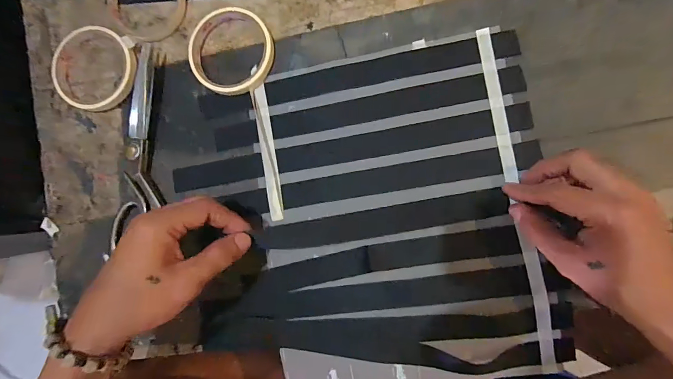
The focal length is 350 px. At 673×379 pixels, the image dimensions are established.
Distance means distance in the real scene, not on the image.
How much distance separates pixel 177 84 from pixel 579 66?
0.397 metres

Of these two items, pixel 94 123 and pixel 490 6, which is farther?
pixel 94 123

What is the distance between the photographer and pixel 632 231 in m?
0.241

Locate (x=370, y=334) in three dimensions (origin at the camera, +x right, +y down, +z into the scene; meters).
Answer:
(0.032, 0.137, 0.334)

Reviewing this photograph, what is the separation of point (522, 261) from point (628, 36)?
22.4 cm

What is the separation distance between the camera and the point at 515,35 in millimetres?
332

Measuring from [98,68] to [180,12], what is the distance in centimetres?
11.4

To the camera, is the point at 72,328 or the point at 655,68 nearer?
the point at 72,328

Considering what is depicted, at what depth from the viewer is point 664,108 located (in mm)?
305

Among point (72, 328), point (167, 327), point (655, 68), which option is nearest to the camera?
point (72, 328)

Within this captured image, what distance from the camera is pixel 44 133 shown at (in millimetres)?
391

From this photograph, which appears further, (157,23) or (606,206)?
(157,23)

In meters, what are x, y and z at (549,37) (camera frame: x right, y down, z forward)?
(0.198, -0.141, 0.329)

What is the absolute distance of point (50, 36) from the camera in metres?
0.399

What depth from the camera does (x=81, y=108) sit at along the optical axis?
389 mm

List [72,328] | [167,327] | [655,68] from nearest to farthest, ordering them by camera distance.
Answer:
[72,328] → [655,68] → [167,327]

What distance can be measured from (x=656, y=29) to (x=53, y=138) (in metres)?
0.605

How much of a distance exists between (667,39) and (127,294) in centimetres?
48.9

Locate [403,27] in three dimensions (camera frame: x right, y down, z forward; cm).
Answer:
(6.7, -16.2, 35.4)

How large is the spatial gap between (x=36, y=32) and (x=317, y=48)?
32.2 centimetres

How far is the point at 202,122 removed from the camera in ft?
1.224

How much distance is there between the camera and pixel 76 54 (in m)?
0.395

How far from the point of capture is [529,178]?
307 millimetres
